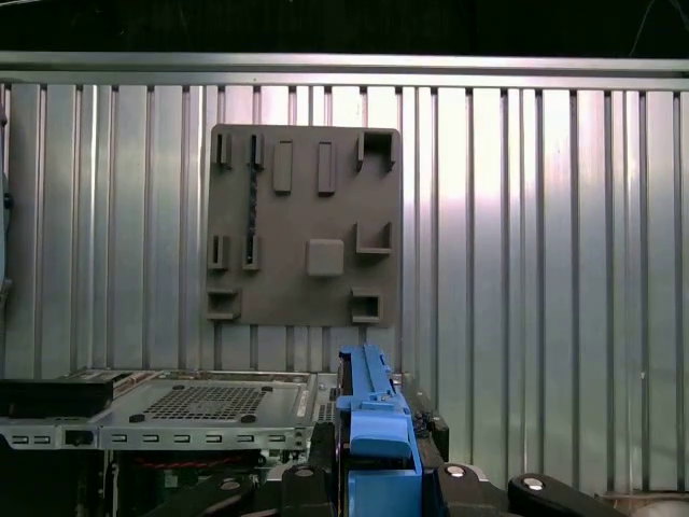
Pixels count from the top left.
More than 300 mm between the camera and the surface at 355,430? Nope.
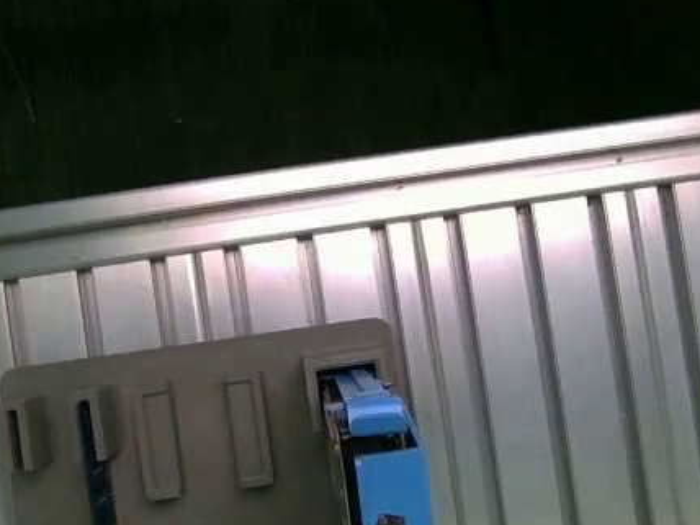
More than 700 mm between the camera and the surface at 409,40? Yep.
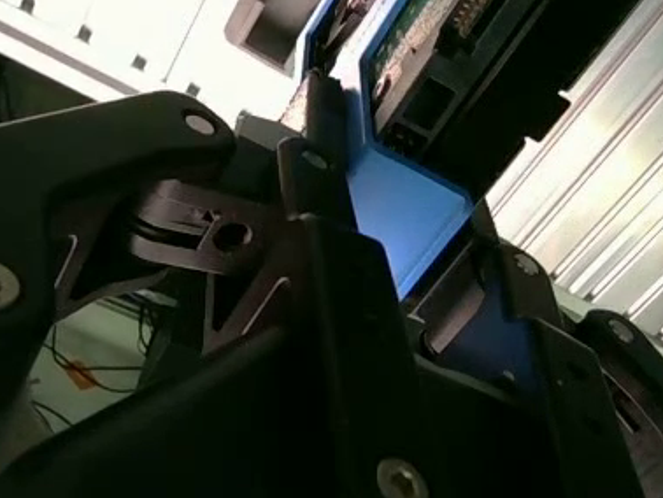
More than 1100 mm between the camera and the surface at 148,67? Nope.
